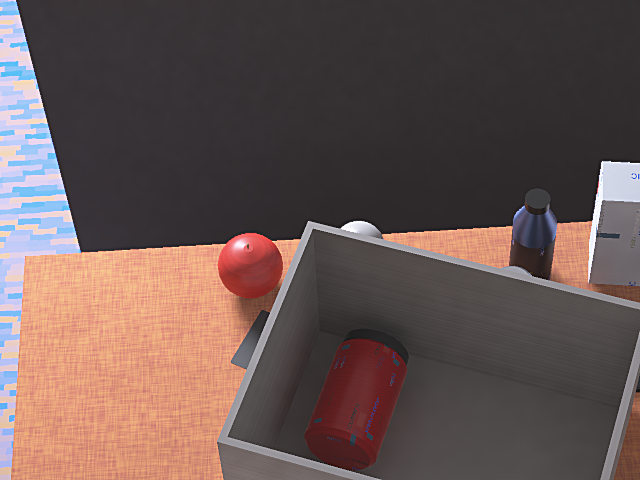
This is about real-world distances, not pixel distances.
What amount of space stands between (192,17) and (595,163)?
0.709 meters

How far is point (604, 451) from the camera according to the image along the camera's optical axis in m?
2.020

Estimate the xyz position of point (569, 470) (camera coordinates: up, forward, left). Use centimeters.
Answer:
(-26.9, 200.7, -29.2)

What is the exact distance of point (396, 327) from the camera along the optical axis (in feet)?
6.783

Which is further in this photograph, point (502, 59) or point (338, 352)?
point (502, 59)

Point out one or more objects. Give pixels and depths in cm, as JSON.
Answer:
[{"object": "bottle", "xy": [534, 235], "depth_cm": 206.4}]

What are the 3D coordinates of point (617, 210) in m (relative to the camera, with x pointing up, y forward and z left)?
(0.035, 2.035, -0.353)

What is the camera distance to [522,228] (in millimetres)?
2067

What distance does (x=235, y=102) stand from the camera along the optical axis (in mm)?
2528

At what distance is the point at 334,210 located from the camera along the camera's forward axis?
2.755 metres

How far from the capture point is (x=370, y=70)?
2485 mm

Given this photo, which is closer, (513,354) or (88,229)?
(513,354)

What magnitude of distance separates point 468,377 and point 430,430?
3.44 inches

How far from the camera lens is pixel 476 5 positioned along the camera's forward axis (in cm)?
238.6

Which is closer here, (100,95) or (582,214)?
(100,95)

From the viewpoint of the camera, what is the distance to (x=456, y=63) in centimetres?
248.2

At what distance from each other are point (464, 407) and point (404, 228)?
30.50 inches

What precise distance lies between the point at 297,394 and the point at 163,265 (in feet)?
0.862
